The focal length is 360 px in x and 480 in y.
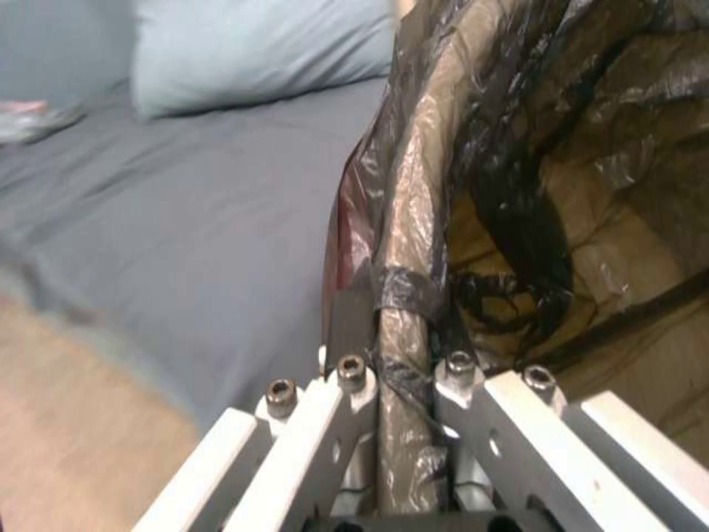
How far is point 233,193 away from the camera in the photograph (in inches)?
21.59

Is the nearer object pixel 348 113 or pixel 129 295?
pixel 129 295

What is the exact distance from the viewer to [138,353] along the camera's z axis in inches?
14.24

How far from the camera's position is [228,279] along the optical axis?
403 millimetres

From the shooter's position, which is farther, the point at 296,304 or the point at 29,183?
the point at 29,183

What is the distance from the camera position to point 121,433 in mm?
688

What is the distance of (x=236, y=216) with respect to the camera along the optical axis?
49.9cm

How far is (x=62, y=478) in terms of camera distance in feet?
2.12

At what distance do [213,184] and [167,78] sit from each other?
45.9 cm

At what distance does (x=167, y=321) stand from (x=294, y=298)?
130 mm

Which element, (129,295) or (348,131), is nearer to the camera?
(129,295)

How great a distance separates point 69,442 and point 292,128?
0.62 metres

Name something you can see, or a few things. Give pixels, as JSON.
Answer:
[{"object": "trash bin", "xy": [413, 193]}]

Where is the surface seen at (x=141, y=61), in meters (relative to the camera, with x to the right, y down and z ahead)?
(-0.534, -0.403, 0.913)

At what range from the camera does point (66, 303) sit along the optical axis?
0.44 metres

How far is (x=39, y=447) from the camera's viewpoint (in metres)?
0.70

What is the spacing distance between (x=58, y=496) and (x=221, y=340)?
52.2 centimetres

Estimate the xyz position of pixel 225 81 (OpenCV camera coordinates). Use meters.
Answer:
(-0.294, -0.334, 0.840)
